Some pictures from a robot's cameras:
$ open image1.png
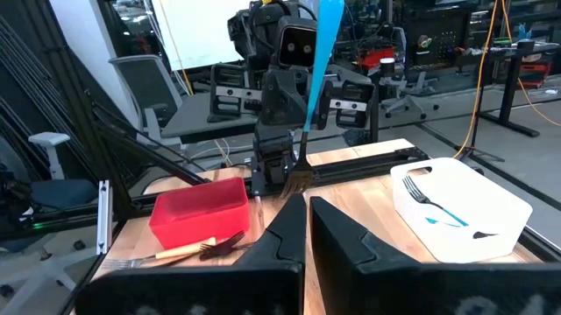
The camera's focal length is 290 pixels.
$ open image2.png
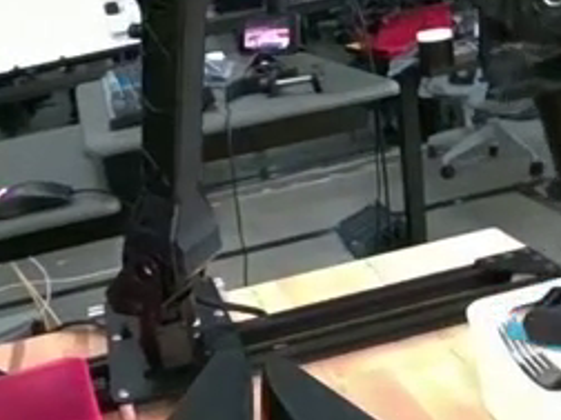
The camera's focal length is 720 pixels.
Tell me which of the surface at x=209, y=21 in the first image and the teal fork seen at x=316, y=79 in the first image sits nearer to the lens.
teal fork seen at x=316, y=79 in the first image
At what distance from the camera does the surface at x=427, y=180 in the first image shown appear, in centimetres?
58.5
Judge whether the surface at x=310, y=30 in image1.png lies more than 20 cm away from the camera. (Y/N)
Y.
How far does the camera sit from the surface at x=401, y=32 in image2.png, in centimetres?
263.9
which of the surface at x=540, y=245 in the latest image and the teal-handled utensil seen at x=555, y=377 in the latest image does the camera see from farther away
surface at x=540, y=245 in the latest image
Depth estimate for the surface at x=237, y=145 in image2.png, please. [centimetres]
103.4
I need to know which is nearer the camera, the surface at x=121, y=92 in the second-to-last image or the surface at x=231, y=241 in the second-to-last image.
surface at x=231, y=241 in the second-to-last image
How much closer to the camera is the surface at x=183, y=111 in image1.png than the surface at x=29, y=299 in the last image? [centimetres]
155.6
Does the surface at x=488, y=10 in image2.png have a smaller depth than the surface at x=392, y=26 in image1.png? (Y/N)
Y.
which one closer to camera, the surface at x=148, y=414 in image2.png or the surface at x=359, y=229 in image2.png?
surface at x=148, y=414 in image2.png
